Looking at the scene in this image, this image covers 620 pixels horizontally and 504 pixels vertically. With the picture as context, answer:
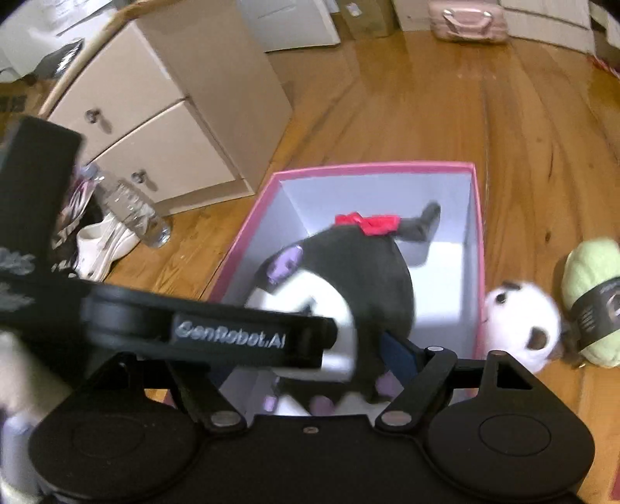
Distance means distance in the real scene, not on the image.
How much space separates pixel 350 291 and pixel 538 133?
470mm

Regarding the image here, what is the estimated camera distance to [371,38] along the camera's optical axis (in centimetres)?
87.3

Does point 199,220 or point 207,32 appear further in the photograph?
point 199,220

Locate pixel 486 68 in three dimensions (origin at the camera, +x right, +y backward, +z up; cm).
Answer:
(45.0, -49.6, 51.1)

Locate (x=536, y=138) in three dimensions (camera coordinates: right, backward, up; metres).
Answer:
(0.370, -0.328, 0.214)

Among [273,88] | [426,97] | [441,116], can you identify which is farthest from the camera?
[273,88]

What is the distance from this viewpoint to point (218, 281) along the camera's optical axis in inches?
9.33

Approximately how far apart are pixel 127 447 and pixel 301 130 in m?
0.613

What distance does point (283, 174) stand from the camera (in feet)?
0.951

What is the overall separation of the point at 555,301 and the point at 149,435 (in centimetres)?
32.7

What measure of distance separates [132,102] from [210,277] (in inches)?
11.60

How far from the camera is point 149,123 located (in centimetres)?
34.0

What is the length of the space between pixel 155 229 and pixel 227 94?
280mm

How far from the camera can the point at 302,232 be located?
348mm

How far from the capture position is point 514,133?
35.1cm

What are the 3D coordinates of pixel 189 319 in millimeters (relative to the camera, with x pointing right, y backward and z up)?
(-38, -84, -16)

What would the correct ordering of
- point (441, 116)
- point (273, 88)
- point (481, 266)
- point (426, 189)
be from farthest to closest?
point (273, 88)
point (441, 116)
point (426, 189)
point (481, 266)

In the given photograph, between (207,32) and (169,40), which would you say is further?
(207,32)

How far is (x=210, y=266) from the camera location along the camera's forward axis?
421 millimetres

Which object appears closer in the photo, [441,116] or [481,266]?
[481,266]

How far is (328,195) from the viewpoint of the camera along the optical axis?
0.296 meters

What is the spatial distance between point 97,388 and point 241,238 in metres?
0.212

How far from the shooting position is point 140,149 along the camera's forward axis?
38.5 cm
